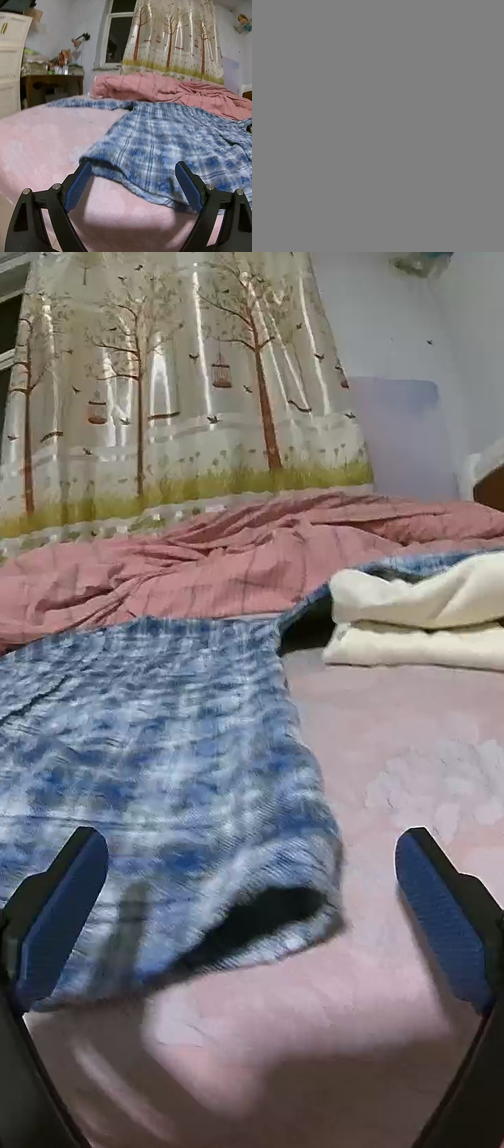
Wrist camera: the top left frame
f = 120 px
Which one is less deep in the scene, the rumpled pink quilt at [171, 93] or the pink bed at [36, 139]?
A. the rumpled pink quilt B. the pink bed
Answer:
B
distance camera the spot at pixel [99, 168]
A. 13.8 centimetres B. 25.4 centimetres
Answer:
A
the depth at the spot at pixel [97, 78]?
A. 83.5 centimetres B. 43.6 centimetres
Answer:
A
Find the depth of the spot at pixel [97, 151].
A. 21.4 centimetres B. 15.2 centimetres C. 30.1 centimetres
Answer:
B
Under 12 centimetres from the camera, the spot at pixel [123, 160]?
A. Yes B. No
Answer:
B
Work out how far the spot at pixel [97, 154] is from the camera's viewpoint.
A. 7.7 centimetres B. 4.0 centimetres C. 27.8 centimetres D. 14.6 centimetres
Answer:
D
